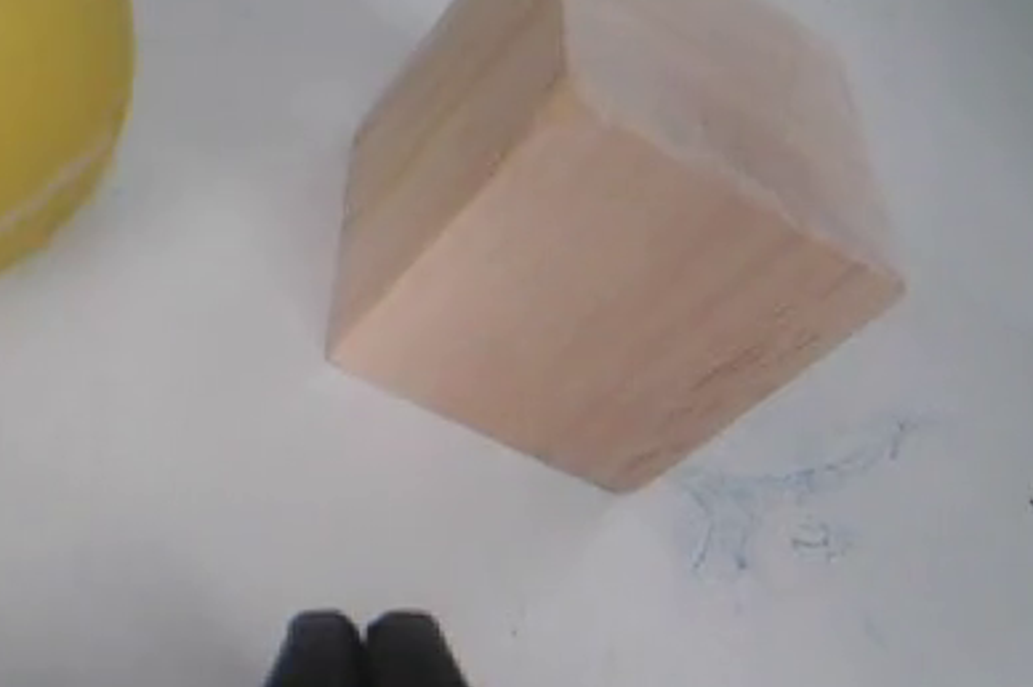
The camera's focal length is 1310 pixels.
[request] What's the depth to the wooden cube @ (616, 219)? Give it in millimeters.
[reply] 175mm.
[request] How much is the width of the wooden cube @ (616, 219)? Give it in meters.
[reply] 0.083m.
